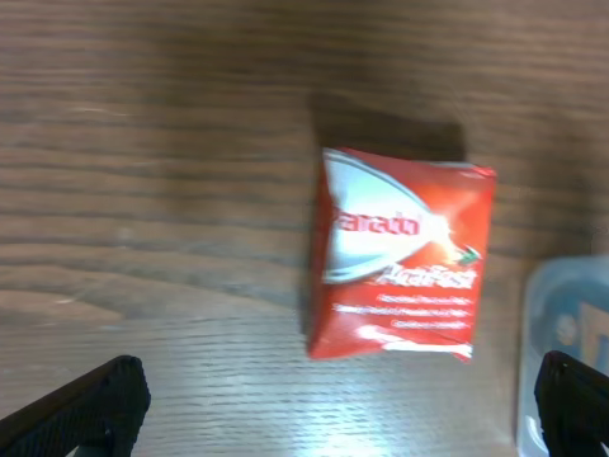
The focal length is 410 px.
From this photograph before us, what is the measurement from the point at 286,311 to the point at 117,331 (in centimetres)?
7.7

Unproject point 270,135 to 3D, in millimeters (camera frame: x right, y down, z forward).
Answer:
(-15, -42, 186)

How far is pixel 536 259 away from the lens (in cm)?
19.8

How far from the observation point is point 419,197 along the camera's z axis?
0.157m

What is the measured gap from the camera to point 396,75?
7.33 inches

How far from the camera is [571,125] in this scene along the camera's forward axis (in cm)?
19.3

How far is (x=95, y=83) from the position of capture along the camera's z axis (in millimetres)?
180

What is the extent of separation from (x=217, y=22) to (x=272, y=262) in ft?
0.354

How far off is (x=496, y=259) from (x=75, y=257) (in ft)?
0.642

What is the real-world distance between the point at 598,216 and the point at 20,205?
271mm

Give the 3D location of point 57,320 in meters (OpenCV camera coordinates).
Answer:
(-0.110, 0.041, 0.190)

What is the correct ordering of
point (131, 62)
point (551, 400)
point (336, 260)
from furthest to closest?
point (131, 62)
point (336, 260)
point (551, 400)

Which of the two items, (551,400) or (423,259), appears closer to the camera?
(551,400)

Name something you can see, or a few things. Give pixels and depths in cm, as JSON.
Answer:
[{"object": "packet", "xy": [399, 255], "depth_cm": 15.7}]

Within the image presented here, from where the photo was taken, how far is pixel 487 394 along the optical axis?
0.205 m

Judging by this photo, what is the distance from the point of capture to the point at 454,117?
189 millimetres

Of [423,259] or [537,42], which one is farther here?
[537,42]

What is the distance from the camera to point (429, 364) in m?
0.202
